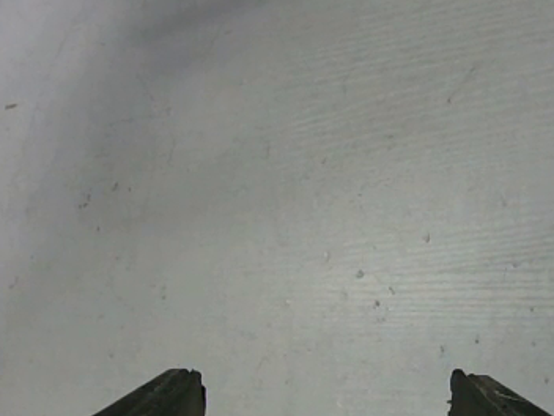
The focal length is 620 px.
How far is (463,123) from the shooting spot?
29.7cm

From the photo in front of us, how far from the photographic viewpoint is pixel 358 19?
0.34m

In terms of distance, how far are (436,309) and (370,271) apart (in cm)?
3.8

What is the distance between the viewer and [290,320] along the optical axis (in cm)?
31.9

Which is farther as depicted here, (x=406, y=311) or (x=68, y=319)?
(x=68, y=319)

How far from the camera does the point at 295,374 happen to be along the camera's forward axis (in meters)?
0.31

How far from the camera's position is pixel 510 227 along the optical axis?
274 mm

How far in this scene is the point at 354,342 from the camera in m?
0.30

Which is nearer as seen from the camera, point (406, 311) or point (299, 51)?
point (406, 311)

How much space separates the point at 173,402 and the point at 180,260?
246 millimetres

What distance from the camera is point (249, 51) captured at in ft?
1.22

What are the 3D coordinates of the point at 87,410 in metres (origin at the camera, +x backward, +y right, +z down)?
(-0.374, -0.115, 0.123)

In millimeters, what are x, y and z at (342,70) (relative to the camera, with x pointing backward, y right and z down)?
(-337, 35, -73)

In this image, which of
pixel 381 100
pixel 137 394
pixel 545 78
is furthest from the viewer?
pixel 381 100

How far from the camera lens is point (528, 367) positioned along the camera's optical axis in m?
0.26

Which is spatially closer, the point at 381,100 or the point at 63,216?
the point at 381,100

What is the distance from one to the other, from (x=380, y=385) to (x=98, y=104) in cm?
26.2

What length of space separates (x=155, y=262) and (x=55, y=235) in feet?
0.28

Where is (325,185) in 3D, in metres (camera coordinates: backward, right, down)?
(-0.327, 0.026, -0.011)

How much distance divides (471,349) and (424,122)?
0.11m

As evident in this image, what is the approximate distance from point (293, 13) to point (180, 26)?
8.0 cm

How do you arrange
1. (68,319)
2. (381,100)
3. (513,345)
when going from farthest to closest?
(68,319)
(381,100)
(513,345)

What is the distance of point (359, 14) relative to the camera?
0.34 metres
